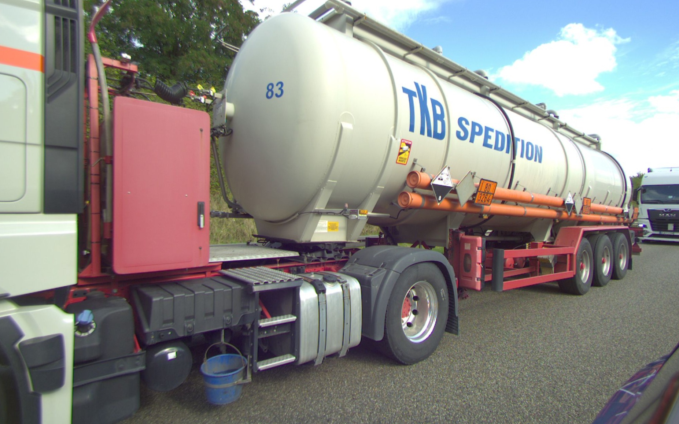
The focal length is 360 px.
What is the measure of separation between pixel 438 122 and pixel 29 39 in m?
3.52

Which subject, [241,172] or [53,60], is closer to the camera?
[53,60]

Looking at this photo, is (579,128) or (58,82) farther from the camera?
(579,128)

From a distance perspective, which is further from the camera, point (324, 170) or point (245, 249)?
point (245, 249)

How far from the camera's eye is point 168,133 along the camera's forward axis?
241 cm

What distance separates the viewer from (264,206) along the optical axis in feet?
12.2

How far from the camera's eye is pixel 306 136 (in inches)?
124

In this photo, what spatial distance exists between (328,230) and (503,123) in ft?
10.1

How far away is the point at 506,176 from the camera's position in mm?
5237

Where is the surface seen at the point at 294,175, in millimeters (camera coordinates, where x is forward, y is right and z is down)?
(3309, -409, -321)

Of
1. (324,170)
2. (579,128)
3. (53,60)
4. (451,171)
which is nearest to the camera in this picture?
(53,60)

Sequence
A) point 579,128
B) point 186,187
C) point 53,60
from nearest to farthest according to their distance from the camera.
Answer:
point 53,60, point 186,187, point 579,128

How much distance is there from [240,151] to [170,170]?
1.33 metres

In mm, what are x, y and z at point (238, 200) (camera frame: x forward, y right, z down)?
(4290, -1195, -137)

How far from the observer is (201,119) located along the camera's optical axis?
100 inches

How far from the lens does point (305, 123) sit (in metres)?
3.13

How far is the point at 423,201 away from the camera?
12.6 ft

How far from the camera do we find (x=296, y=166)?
3.26m

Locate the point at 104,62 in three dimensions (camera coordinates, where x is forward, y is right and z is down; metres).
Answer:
(1.94, -1.26, -0.77)

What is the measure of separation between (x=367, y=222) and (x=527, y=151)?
315 centimetres

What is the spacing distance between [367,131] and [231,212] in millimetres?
2175

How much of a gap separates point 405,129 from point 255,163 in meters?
1.55

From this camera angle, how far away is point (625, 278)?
27.3 ft
